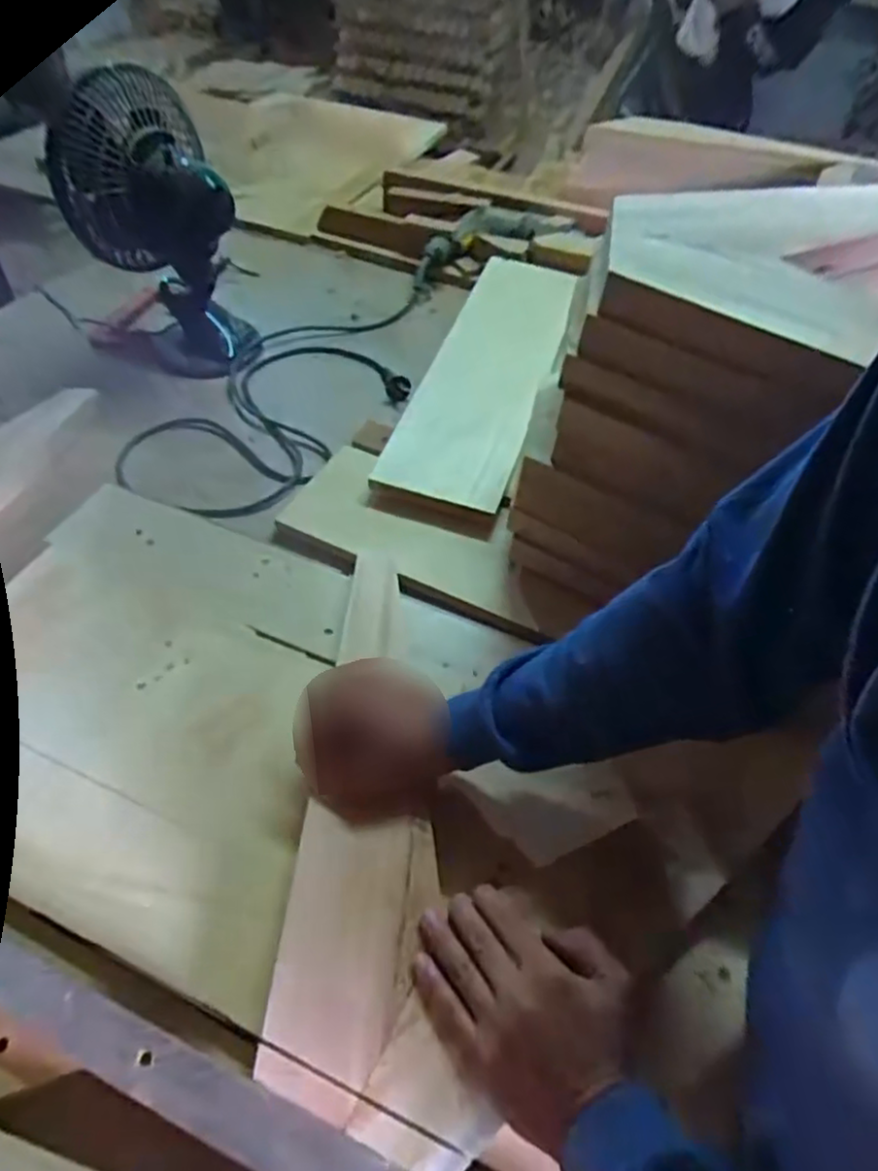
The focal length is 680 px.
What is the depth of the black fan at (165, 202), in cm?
81.5
